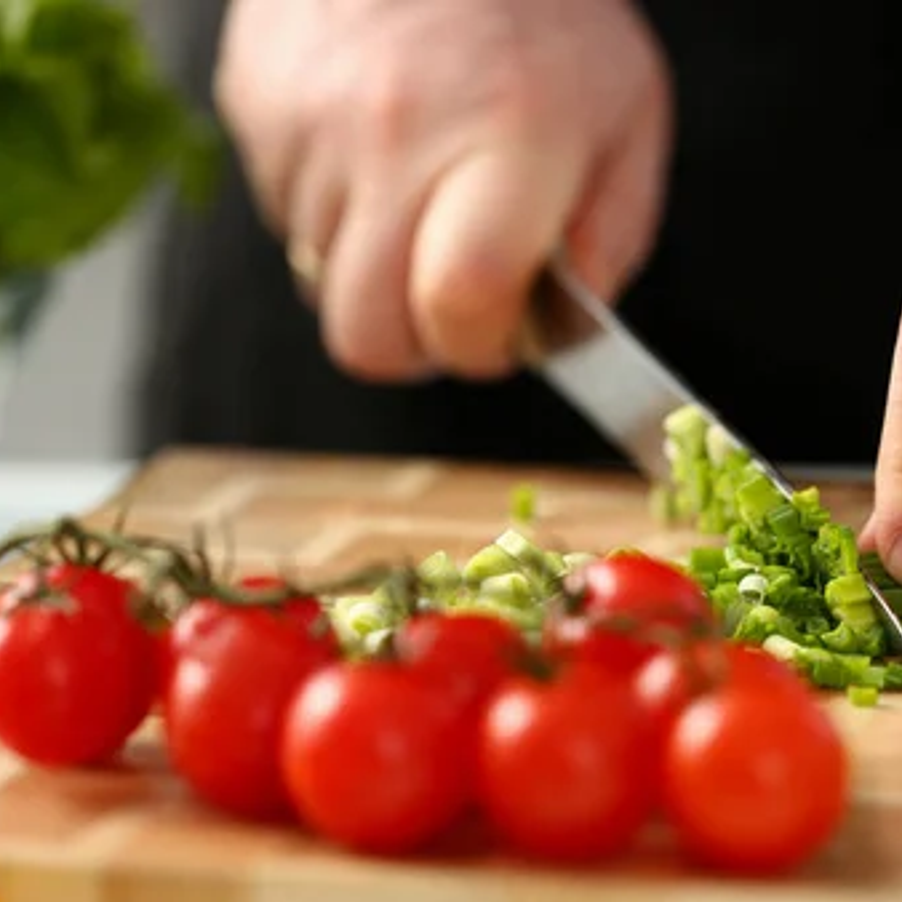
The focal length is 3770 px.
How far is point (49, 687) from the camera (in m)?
0.585
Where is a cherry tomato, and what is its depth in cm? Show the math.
Location: (236, 703)
Opposite edges: (230, 812), (244, 609)
Apparent span = sqrt((244 - 230)^2 + (812 - 609)^2) = 203 px
Actual span: about 3.1 cm
Depth = focal length * actual span / apparent span = 3770 * 3.1 / 203 = 57.6 cm
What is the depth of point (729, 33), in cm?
85.6
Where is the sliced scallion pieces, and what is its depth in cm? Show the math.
Location: (785, 567)
Opposite edges: (665, 420), (900, 687)
Apparent span = sqrt((900 - 665)^2 + (687 - 420)^2) = 356 px
Actual span: about 6.3 cm
Depth = focal length * actual span / apparent span = 3770 * 6.3 / 356 = 66.7 cm
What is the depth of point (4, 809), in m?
0.581
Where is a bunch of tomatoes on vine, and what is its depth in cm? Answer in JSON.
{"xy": [406, 705], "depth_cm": 54.9}
